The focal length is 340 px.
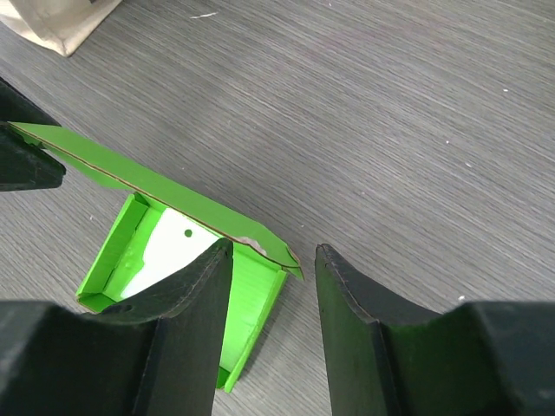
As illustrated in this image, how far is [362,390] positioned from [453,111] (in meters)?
0.233

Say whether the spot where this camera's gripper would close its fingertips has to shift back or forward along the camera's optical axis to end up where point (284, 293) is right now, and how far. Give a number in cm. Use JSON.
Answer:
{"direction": "forward", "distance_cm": 8.4}

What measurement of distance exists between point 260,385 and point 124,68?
287mm

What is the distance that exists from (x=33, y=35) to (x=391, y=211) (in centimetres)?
35.5

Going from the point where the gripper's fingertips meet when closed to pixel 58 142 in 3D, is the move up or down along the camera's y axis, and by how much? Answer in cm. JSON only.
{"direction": "up", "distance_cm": 4.7}

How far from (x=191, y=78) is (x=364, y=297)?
0.863 feet

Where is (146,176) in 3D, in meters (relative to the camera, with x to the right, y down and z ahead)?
(-0.058, -0.014, 0.149)

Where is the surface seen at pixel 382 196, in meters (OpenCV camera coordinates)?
(0.073, -0.008, 0.239)

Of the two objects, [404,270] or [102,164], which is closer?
[102,164]

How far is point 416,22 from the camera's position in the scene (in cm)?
26.7

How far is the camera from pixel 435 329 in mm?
43

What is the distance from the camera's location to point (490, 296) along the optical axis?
0.212 m

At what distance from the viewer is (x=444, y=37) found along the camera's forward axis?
26.0cm

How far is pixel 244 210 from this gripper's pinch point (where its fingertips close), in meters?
0.107

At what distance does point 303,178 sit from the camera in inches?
9.91

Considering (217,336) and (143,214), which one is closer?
(217,336)

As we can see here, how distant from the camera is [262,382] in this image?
0.728 feet

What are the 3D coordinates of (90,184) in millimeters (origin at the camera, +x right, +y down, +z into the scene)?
(-157, -20, 281)

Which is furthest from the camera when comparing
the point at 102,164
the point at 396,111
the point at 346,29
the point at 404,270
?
the point at 346,29

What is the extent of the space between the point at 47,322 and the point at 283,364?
210 mm

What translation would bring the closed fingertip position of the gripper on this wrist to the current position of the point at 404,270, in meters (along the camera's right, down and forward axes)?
(0.086, 0.024, 0.075)

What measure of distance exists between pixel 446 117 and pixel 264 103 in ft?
0.451

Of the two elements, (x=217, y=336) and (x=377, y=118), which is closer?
(x=217, y=336)

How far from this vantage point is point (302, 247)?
0.784 ft

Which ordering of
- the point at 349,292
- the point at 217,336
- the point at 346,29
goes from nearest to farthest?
the point at 349,292
the point at 217,336
the point at 346,29

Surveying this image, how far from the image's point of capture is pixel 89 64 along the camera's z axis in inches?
12.29

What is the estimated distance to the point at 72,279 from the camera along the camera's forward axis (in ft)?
0.862
